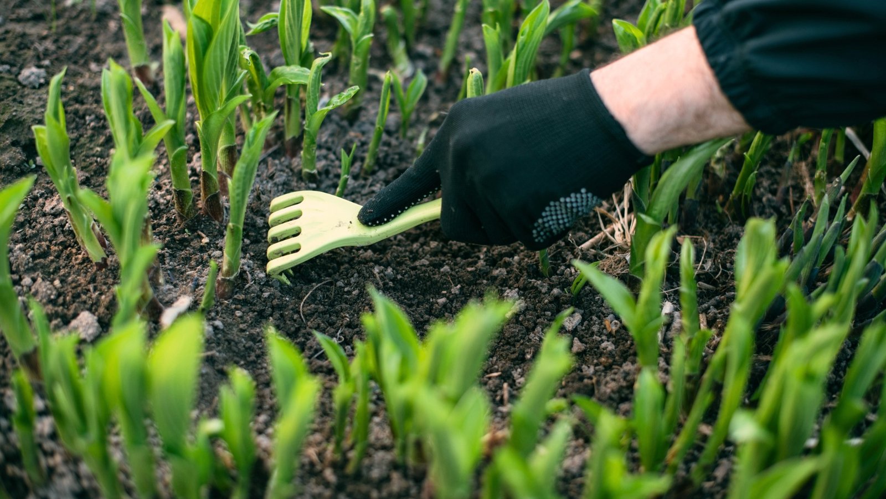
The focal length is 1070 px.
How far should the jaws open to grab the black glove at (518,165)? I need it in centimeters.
9.8 centimeters
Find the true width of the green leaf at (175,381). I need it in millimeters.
22 millimeters
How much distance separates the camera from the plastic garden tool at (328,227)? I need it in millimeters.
718 millimeters
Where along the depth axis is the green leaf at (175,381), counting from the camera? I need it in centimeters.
51.2 centimeters
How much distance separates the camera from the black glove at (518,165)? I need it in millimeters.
649 millimeters
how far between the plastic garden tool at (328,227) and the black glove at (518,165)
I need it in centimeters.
14.5 centimeters
